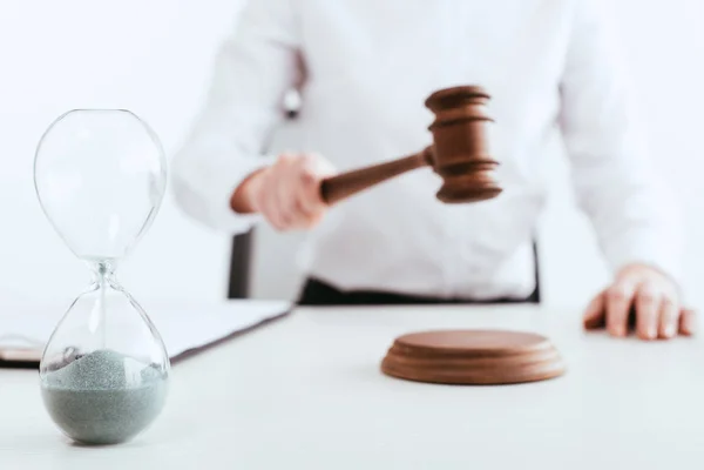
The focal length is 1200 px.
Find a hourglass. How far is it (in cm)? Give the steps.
Position in the image: (102, 232)
Edge pixels: (97, 109), (105, 443)
Span in pixels = √((105 - 97)² + (443 - 109)²) = 334 px
Actual span ≈ 18.5 cm
Distance = focal length × actual span / span in pixels = 1200 × 18.5 / 334 = 66.5 cm
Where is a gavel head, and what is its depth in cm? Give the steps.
Position in the image: (461, 145)
Edge pixels: (454, 87), (468, 201)
Span in pixels = √((468 - 454)² + (201 - 87)²) = 115 px
Actual span ≈ 8.0 cm
Distance = focal length × actual span / span in pixels = 1200 × 8.0 / 115 = 83.5 cm
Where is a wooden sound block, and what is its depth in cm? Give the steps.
Position in the image: (473, 358)
Edge pixels: (384, 358), (562, 361)
Span in pixels = √((562 - 384)² + (361 - 358)²) = 178 px
Actual span ≈ 12.5 cm
Distance = focal length × actual span / span in pixels = 1200 × 12.5 / 178 = 84.3 cm
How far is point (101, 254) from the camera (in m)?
0.677
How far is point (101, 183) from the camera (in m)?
0.661
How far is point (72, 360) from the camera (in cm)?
66.6
